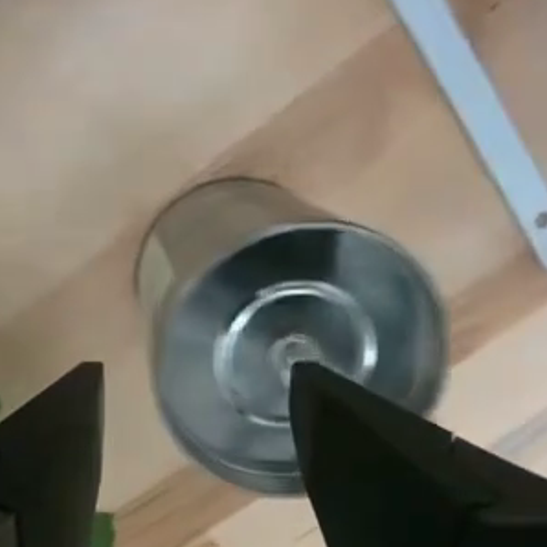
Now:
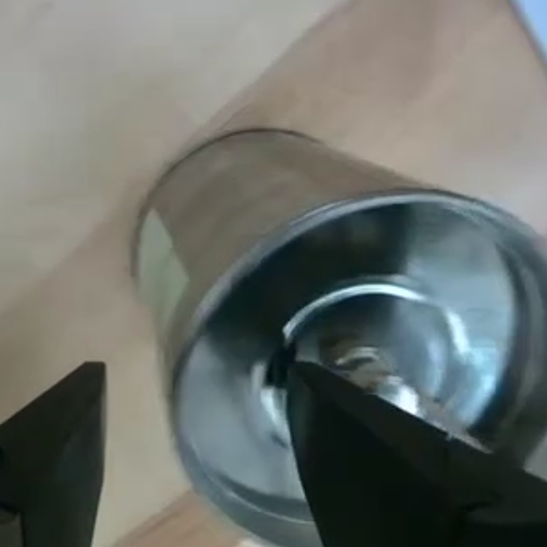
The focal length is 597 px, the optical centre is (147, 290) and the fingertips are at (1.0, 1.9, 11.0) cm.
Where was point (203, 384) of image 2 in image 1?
[180, 350]
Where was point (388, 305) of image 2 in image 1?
[319, 305]
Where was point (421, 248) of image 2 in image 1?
[343, 266]
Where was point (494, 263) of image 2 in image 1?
[395, 282]
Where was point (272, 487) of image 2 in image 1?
[232, 444]
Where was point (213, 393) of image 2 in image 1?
[187, 359]
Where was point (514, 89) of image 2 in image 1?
[447, 164]
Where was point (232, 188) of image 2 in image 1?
[215, 218]
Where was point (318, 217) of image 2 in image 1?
[267, 232]
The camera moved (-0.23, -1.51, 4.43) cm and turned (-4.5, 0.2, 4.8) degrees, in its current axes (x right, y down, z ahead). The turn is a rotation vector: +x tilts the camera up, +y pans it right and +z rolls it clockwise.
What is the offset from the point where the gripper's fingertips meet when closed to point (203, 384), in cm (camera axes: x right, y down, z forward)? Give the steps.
In image 1: (180, 350)
Lens distortion: small
With the camera's turn undone = (180, 350) rotated by (4.5, -0.2, -4.8) degrees = (181, 300)
Disparity in y = 300 - 384 = -84 px
Pixels from centre = 300 - 290 = 10 px
Depth = (focal length × move down - pixels from centre × move ahead) / disparity = (597 × (-1.51) - 10 × 4.43) / (-84) = (-901.47 - 44.3) / (-84) = -945.77 / (-84) = 11.3 cm
Right of the camera = (x - centre x) × depth / focal length = (203 - 147) × 11.3 / 597 = 1.1 cm
Down from the camera = (y - centre y) × depth / focal length = (384 - 290) × 11.3 / 597 = 1.8 cm
Offset = (right, down, depth) - fingertips = (1.1, 1.8, 11.3) - (1.0, 1.9, 11.0) = (0.1, -0.1, 0.3) cm
Is that point where the fingertips would close? yes
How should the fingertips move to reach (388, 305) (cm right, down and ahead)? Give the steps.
In image 1: (319, 305)
Lens distortion: small
With the camera's turn undone = (319, 305) rotated by (4.5, -0.2, -4.8) degrees = (316, 244)
Disparity in x = 316 - 388 = -72 px
Pixels from centre = 316 - 147 = 169 px
Depth = (focal length × move right - pixels from centre × move ahead) / disparity = (597 × (-0.23) - 169 × 4.43) / (-72) = (-137.31 - 748.67) / (-72) = -885.98 / (-72) = 12.3 cm
Right of the camera = (x - centre x) × depth / focal length = (388 - 147) × 12.3 / 597 = 5.0 cm
Down from the camera = (y - centre y) × depth / focal length = (305 - 290) × 12.3 / 597 = 0.3 cm
Offset = (right, down, depth) - fingertips = (5.0, 0.3, 12.3) - (1.0, 1.9, 11.0) = (4.0, -1.6, 1.3) cm
Is that point where the fingertips would close? no
